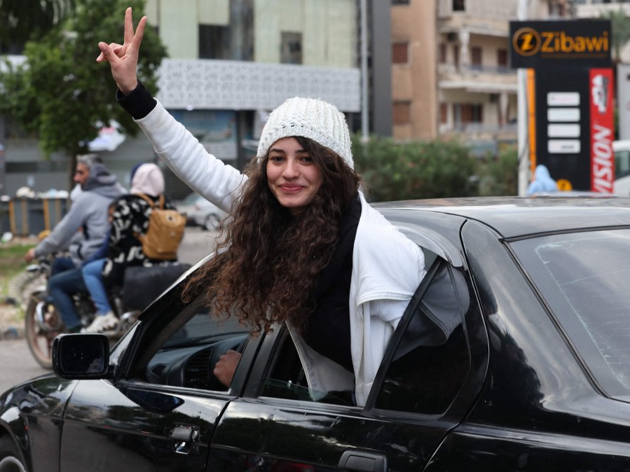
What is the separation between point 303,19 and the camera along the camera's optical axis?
5019 centimetres

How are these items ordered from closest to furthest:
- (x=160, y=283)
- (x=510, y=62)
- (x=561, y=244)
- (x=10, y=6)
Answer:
(x=561, y=244) < (x=160, y=283) < (x=510, y=62) < (x=10, y=6)

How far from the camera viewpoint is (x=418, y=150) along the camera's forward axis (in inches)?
1125

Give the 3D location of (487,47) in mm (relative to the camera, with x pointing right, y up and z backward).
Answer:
(9775, 10669, -65976)

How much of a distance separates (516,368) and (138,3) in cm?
2514

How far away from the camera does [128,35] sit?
3.70 metres

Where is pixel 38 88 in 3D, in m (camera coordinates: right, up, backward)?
(-6.15, 3.28, -25.82)

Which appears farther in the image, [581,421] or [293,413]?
[293,413]

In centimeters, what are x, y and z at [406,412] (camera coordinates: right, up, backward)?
(21, -40, -264)

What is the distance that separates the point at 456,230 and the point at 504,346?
0.43m

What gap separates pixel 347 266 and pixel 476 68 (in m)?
62.7

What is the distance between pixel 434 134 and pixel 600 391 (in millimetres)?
59125

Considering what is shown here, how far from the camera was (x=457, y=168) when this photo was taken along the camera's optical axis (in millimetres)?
28420

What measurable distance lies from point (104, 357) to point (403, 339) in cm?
141

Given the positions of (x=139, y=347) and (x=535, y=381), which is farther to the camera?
(x=139, y=347)

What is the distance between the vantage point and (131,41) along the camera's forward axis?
12.1 feet

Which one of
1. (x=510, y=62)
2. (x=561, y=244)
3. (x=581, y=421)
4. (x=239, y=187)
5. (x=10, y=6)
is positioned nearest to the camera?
(x=581, y=421)

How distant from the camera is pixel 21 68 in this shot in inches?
1276

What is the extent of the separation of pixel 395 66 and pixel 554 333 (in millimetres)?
60045

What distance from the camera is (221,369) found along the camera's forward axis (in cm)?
344

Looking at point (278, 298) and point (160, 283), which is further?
point (160, 283)

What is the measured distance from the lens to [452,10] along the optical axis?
62248mm

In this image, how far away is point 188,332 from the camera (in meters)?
3.76
